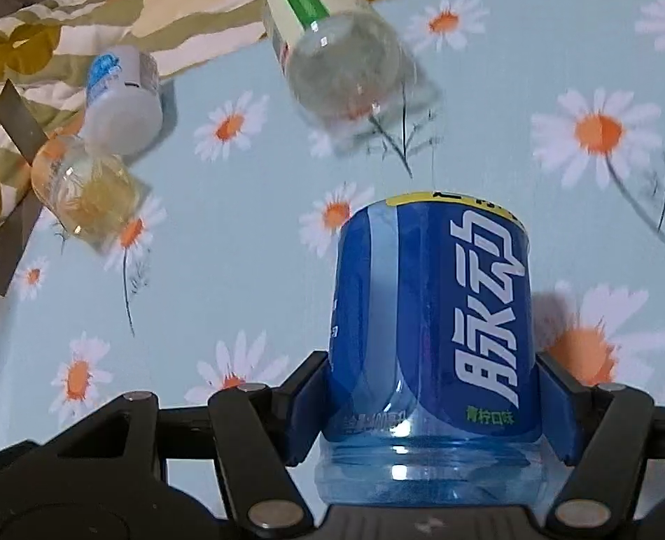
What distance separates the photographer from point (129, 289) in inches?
12.04

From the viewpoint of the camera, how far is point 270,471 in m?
0.07

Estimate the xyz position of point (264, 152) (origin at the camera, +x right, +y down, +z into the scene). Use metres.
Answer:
(-0.041, -0.068, 0.300)

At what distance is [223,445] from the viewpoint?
7.9cm

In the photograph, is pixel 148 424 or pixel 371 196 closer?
pixel 148 424

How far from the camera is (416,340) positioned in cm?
11.4

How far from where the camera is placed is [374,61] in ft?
0.81

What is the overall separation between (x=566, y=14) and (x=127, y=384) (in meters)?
0.32

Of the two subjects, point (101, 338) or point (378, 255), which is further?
point (101, 338)

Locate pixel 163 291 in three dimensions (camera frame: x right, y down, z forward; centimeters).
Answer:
(-9.8, 1.3, 28.9)

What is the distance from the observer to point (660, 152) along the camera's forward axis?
185mm

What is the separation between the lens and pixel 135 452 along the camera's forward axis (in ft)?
0.25

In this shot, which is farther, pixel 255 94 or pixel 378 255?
pixel 255 94

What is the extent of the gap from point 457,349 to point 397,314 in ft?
0.05

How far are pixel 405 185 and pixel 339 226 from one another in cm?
3.7

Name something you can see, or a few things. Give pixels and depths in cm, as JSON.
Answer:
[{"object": "blue cup", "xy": [430, 327], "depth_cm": 11.4}]

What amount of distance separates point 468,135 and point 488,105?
20mm

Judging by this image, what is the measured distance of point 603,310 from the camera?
17.3cm
